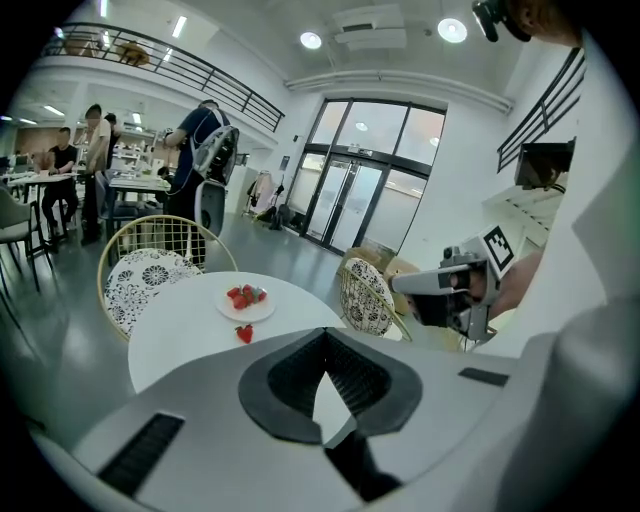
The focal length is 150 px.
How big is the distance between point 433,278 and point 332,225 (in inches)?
151.09

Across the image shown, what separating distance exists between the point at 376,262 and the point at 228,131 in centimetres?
275.5

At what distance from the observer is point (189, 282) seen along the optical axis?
328mm

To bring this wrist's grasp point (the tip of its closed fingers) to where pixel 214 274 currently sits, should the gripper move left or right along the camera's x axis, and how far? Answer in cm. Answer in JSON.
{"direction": "left", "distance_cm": 33.9}

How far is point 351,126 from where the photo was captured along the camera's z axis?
130.97 inches

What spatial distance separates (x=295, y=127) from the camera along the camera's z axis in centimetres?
370.8

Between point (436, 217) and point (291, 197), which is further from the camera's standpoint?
point (291, 197)

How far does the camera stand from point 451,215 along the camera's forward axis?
239.6cm

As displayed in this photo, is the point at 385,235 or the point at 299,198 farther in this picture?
the point at 299,198

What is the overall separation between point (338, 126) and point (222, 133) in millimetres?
4100

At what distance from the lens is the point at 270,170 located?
13.630 feet

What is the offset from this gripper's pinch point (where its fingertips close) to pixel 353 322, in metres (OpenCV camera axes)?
(0.156, 0.291, 0.635)

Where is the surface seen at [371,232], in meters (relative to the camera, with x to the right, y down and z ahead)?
(1.186, -0.585, 3.496)

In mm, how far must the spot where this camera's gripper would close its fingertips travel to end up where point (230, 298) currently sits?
334

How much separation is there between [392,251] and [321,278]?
6.330ft

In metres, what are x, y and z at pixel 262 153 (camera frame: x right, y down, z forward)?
(-1.995, -3.473, 4.295)

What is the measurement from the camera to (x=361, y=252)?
2.804m

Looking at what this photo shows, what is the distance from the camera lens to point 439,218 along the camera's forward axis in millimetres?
2524

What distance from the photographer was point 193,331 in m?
0.222

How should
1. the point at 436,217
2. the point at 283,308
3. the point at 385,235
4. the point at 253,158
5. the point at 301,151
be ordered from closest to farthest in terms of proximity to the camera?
the point at 283,308, the point at 436,217, the point at 385,235, the point at 301,151, the point at 253,158

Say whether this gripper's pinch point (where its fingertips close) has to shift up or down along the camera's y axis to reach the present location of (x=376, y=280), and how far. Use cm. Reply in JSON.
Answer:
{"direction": "down", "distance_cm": 4.1}

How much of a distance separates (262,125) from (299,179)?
2046 millimetres

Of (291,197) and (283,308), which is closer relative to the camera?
(283,308)

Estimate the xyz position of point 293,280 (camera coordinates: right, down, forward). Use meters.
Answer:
(-0.390, 0.325, 2.030)

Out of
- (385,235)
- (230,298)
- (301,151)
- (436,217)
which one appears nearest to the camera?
(230,298)

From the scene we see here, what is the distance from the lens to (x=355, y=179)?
352.7cm

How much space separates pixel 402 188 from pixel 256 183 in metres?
3.855
